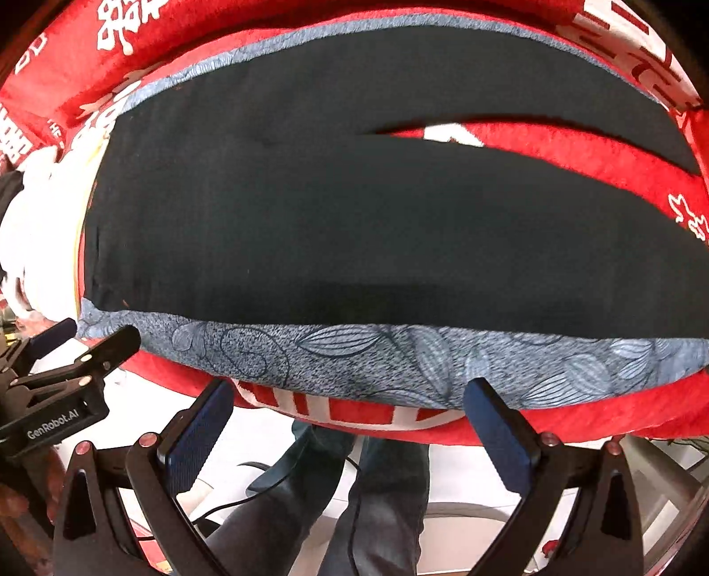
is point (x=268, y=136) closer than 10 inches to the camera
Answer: yep
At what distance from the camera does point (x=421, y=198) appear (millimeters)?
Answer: The camera is 151 millimeters from point (x=421, y=198).
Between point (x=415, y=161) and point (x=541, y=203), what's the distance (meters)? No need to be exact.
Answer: The distance is about 0.09 meters.
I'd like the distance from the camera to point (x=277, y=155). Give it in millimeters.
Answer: I'd estimate 171 millimeters.
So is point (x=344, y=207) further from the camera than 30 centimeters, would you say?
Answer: nope
